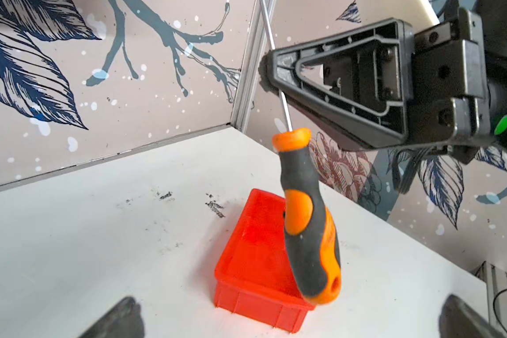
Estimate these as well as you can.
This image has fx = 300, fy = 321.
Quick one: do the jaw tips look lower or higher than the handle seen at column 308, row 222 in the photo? lower
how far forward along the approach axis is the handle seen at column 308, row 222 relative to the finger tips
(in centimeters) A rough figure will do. 4 centimeters
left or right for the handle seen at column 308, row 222 right
